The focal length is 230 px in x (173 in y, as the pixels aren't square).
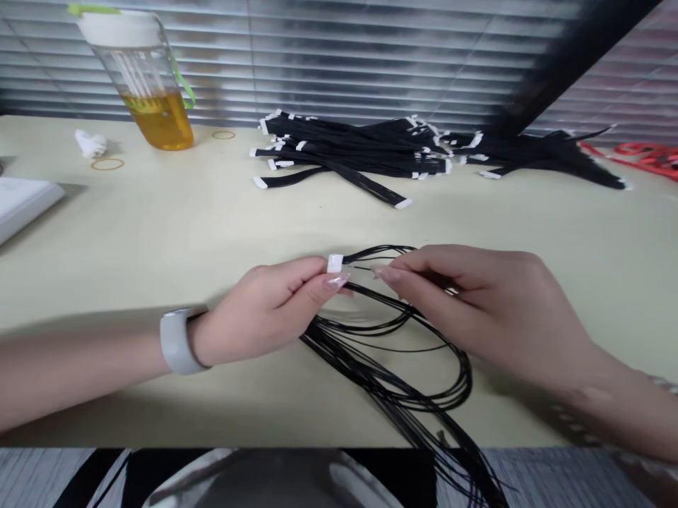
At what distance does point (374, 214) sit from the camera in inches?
12.75

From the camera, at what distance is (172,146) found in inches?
13.33

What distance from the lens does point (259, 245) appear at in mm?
254

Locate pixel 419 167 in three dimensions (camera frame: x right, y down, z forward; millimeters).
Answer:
(125, -185, 406)

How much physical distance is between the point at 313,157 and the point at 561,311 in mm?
360

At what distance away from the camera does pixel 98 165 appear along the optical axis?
284 mm

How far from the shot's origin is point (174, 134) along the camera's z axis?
12.89 inches

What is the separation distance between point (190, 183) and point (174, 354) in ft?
0.975

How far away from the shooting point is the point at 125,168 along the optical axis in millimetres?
291

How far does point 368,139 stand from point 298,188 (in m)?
0.177

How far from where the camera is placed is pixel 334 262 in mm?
154

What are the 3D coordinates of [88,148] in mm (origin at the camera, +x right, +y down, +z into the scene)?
(-376, -216, 278)

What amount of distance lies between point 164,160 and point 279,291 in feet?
1.247

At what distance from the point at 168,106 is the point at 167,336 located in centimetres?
42.7

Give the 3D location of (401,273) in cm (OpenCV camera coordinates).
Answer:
(3.6, 1.6, 15.3)

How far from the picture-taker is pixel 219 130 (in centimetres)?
41.9

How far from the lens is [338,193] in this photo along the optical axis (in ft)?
1.106
